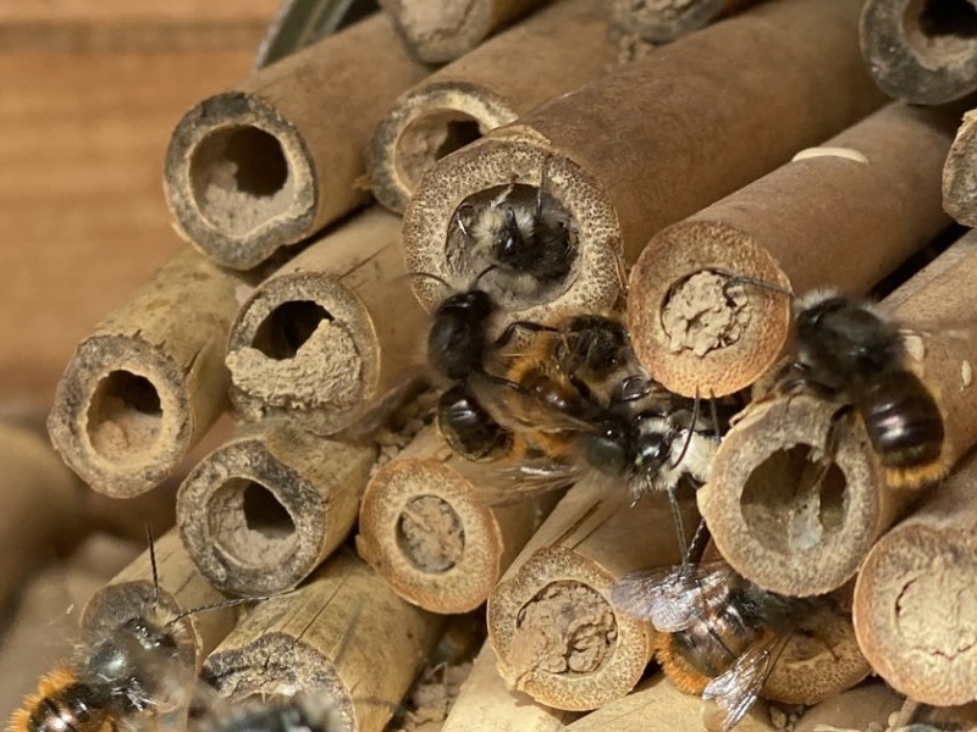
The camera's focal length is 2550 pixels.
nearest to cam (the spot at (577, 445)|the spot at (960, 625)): the spot at (960, 625)
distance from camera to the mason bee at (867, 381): 14.5 cm
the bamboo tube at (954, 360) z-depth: 15.1 cm
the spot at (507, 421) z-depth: 16.6 cm
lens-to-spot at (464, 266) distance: 15.8 cm
